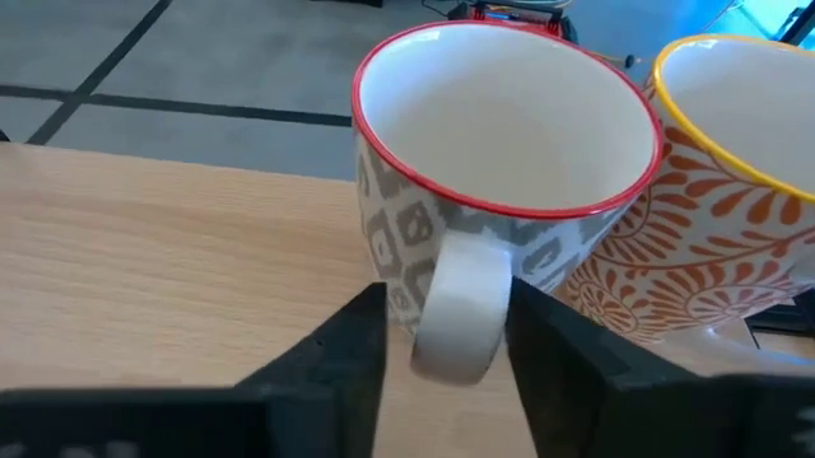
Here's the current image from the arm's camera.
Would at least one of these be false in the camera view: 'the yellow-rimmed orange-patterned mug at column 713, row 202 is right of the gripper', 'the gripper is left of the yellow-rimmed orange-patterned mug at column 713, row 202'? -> no
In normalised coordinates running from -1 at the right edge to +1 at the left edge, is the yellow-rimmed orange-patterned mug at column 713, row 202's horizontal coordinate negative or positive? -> negative
